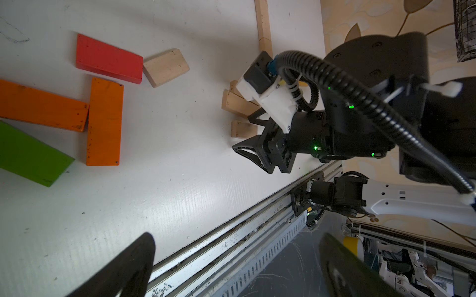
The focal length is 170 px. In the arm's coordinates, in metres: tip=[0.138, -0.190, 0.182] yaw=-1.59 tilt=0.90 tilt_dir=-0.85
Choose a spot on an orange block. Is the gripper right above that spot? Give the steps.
Orange block: at (104, 125)
Where the gripper would land: (149, 198)
Offset right in the image ≈ -0.052 m
Offset up in the image ≈ 0.082 m
Image right, in the arm's axes = (cos(yaw), sin(yaw)) = (cos(-1.59), sin(-1.59)) = (-0.019, -1.000)
Image up, in the arm's axes = (-sin(yaw), cos(yaw)) = (1.000, -0.019)
Move = offset right * image right + offset up * image up = -0.052 * (-0.019, -1.000) + 0.082 * (1.000, -0.019) = (0.083, 0.050) m
Goal = tip + move = (0.138, -0.190) + (0.083, 0.050) = (0.221, -0.140) m
Distance to move = sqrt(0.083^2 + 0.050^2) = 0.097 m
Lined up (within 0.02 m)? 0.097 >= 0.02, so no
